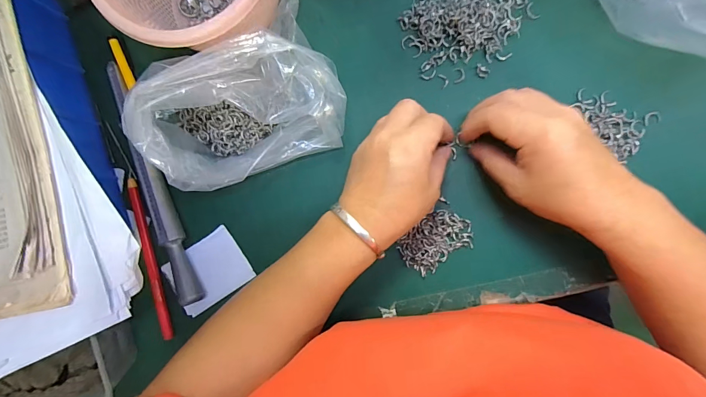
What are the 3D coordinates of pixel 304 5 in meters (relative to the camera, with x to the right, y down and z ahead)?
(-0.045, -0.180, 0.323)

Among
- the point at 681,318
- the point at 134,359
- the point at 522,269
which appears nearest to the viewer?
the point at 681,318

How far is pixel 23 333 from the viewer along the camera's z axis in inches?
9.73

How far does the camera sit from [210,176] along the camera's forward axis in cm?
29.2

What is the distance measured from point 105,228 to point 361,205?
0.591 feet

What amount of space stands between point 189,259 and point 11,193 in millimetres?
137

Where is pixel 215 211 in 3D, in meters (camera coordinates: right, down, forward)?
(-0.132, 0.012, 0.332)

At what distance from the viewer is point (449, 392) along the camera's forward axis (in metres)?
0.183

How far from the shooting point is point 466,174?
30.7 centimetres

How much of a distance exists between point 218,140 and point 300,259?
0.475 feet

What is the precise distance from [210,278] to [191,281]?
0.66 inches

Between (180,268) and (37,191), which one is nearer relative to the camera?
(37,191)

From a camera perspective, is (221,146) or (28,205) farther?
(221,146)

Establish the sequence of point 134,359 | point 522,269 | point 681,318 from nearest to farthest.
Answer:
point 681,318, point 522,269, point 134,359

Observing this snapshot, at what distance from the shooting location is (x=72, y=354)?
294 mm

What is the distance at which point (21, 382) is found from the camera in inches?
11.84

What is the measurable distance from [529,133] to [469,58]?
113mm

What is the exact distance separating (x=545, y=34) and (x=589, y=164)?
14.6cm

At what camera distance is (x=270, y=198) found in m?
0.334

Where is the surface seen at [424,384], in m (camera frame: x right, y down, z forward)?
(0.039, 0.100, 0.187)

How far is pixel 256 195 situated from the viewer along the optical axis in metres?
0.334

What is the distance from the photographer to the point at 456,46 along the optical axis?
308mm

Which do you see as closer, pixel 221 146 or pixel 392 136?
pixel 392 136
